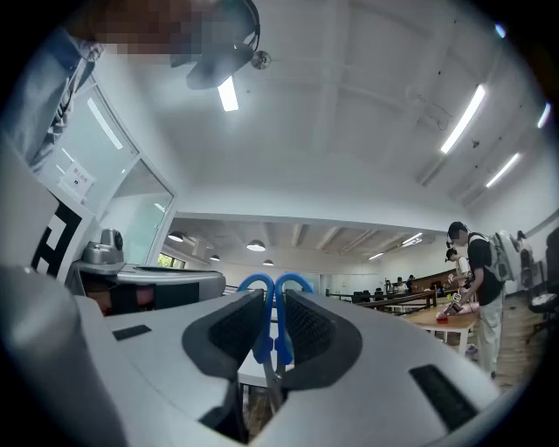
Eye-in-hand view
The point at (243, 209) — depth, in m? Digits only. 2.016
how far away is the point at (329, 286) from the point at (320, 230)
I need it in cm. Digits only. 350.2
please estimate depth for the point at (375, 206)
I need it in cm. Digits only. 198.6
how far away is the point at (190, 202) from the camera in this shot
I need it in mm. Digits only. 2107
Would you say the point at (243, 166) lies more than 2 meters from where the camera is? Yes
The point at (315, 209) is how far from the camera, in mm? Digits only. 1976
